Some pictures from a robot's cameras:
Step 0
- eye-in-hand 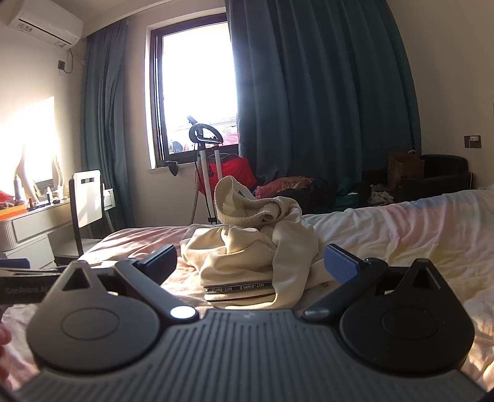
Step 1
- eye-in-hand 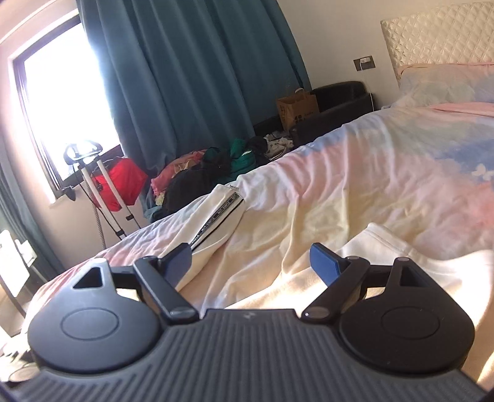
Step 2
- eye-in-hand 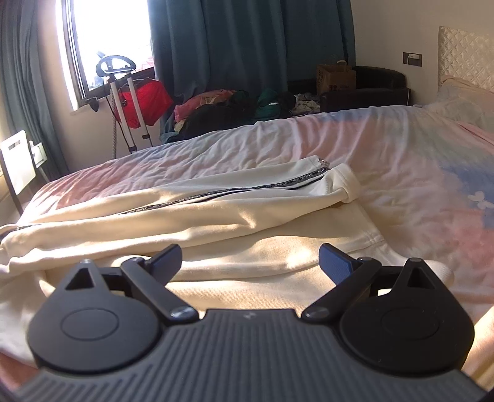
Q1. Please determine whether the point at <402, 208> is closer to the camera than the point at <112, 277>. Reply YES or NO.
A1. NO

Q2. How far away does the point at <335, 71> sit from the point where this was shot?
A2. 1.39 meters from the camera.

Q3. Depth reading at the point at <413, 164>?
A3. Close to 0.44 meters.

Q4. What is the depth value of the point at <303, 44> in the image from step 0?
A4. It's about 1.53 meters away.

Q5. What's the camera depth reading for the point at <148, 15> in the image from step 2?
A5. Looks like 1.12 meters.

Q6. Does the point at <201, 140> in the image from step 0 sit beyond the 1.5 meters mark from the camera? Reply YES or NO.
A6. NO

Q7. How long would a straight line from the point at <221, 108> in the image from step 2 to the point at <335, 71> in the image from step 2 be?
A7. That's roughly 0.92 meters.

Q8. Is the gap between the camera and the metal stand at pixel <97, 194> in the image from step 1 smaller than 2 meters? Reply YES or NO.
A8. YES

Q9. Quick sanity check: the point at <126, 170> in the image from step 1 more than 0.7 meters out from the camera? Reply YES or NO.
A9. YES

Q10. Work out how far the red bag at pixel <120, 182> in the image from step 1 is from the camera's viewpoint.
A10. Roughly 1.18 meters.

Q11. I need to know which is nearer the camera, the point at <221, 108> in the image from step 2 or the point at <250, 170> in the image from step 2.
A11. The nearer one is the point at <250, 170> in the image from step 2.

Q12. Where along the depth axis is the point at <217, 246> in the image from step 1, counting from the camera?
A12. Its depth is about 0.43 meters.

